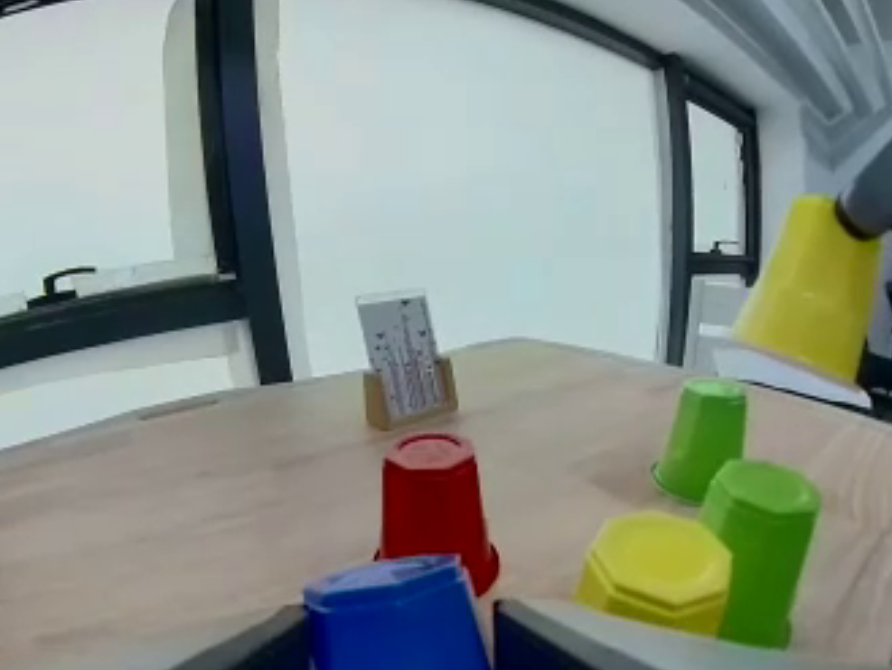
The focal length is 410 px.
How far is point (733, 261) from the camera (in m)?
1.700
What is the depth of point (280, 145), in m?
0.845
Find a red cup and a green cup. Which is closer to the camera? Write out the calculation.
Red cup: at (429, 486), depth ≈ 18.8 cm
Green cup: at (708, 432), depth ≈ 23.7 cm
Comparison: 18.8 < 23.7
Closer: red cup
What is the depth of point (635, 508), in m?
0.254
